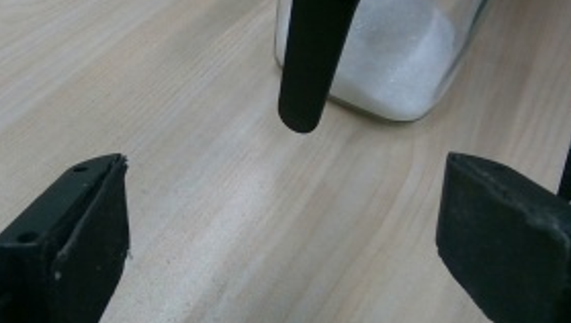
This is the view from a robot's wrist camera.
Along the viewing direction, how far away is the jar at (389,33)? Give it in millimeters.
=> 155 millimeters.
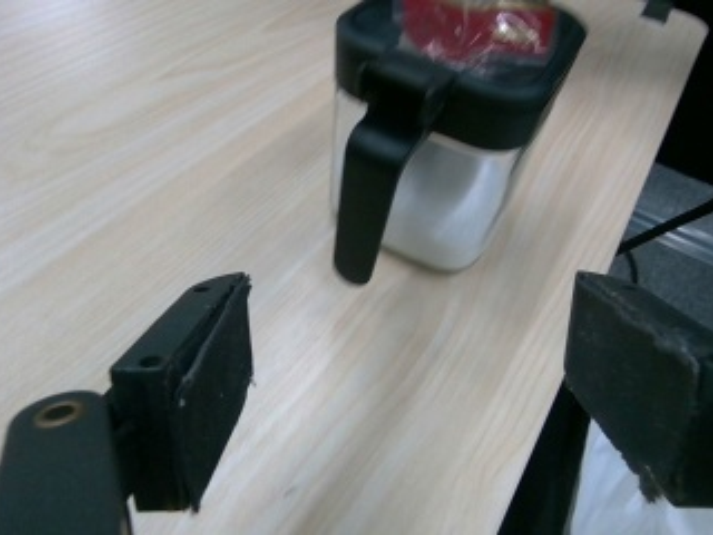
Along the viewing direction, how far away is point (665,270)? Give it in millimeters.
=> 958 millimeters.
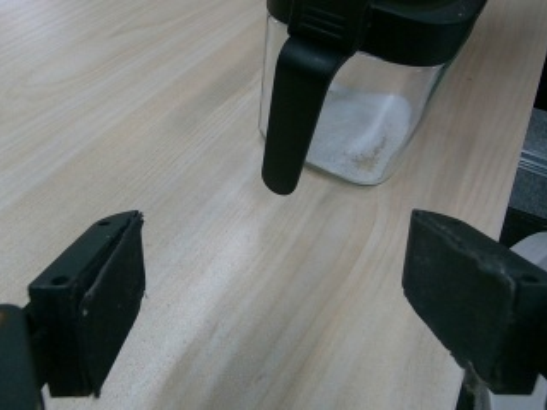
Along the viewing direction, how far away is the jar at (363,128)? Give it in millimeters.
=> 161 millimeters.
